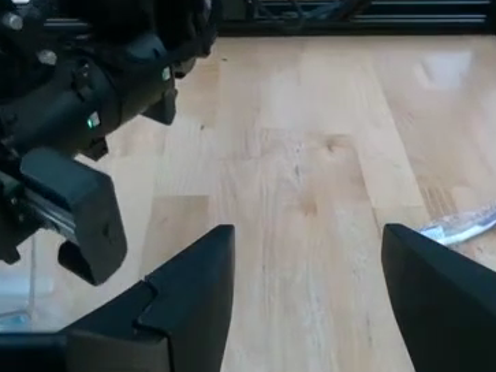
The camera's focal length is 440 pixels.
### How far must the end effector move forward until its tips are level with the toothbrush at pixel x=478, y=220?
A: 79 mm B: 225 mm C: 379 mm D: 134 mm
B: 225 mm

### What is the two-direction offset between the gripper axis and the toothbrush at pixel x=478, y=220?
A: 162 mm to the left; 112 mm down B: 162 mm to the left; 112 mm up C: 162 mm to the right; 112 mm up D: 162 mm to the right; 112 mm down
D: 162 mm to the right; 112 mm down

